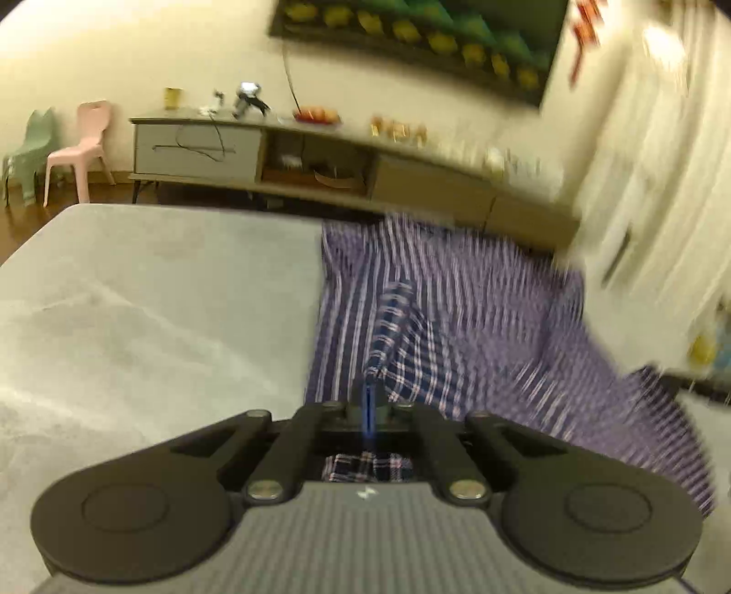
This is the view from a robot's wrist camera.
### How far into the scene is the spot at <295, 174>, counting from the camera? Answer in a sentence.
Along the camera's viewing axis, the spot at <295, 174> is 146.3 centimeters out.

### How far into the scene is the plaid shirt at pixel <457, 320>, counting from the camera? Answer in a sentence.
Along the camera's viewing axis, the plaid shirt at pixel <457, 320> is 36.2 centimeters out.

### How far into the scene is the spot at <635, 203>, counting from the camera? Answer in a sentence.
Along the camera's viewing axis, the spot at <635, 203> is 146.7 centimeters out.

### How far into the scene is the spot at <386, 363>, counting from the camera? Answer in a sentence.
Along the camera's viewing axis, the spot at <386, 363> is 28.3 centimeters out.

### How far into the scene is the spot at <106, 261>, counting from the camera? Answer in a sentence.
Along the camera's viewing axis, the spot at <106, 261> is 29.7 centimeters out.

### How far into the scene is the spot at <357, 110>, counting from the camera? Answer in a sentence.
Along the camera's viewing axis, the spot at <357, 110> is 152.3 centimeters out.

